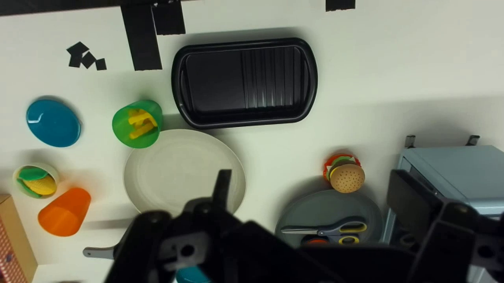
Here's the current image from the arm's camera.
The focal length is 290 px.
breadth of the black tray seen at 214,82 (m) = 0.153
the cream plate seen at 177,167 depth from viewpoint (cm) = 60.8
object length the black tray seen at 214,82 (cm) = 25.6
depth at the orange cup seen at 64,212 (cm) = 56.4
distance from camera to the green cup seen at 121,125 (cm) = 49.7
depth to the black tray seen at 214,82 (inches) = 20.7
